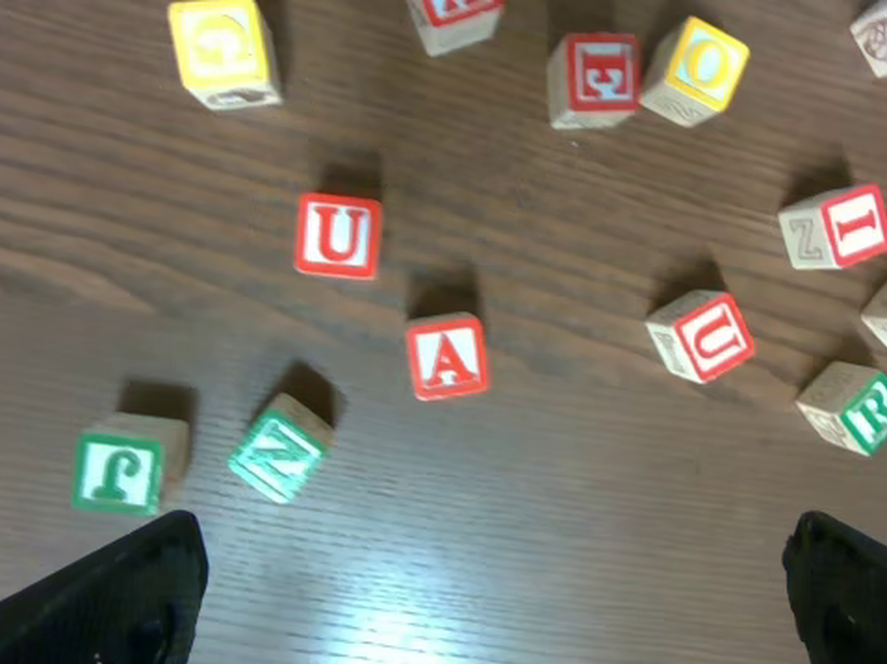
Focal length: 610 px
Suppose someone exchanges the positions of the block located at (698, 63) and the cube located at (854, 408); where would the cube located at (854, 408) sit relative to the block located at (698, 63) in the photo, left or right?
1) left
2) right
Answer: 1) left
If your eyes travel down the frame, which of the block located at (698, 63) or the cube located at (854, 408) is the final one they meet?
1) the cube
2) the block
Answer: 1) the cube
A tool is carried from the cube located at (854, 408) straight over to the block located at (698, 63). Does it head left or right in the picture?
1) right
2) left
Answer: 2) left
